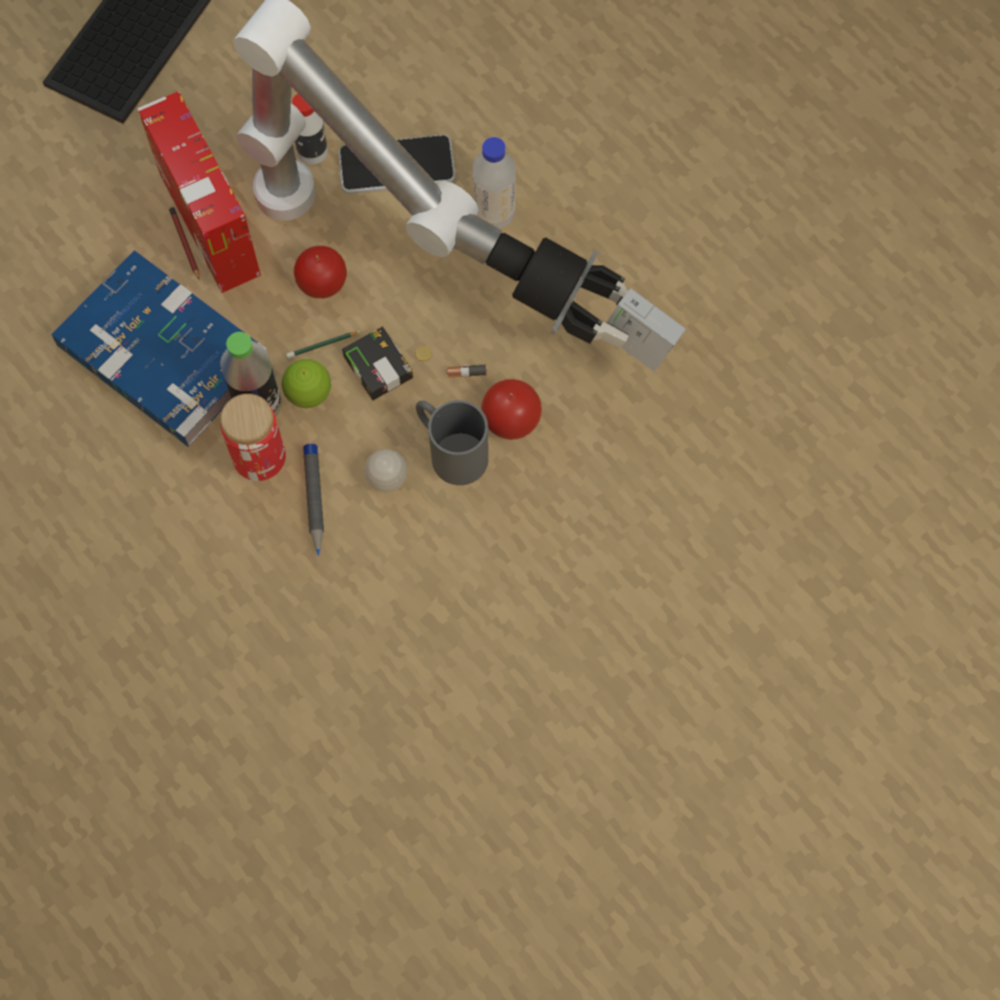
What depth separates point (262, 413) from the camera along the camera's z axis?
2237 mm

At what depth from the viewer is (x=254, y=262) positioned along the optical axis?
2412 millimetres

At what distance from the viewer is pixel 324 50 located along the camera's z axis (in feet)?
8.460

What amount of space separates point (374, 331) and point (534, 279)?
293mm

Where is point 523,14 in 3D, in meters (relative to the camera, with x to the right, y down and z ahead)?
(0.033, -0.683, 2.598)

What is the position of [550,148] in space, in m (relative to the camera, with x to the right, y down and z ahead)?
(0.069, -0.479, 2.519)

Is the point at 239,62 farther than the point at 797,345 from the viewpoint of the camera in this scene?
Yes

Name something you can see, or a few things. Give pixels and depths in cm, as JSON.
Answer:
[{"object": "box", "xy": [377, 363], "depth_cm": 237.5}, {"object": "bottle", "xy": [249, 370], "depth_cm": 224.3}]

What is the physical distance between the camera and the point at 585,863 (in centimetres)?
216.7

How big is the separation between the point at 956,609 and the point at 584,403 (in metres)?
0.533

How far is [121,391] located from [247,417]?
227 mm

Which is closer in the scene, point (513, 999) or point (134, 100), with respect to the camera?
point (513, 999)

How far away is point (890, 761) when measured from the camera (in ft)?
7.248

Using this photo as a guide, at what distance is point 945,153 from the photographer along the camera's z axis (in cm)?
251.3

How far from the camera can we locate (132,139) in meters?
2.528

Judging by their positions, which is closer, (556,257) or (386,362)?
(556,257)

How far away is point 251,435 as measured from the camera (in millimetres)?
2226

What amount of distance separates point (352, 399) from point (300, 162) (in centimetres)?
34.4
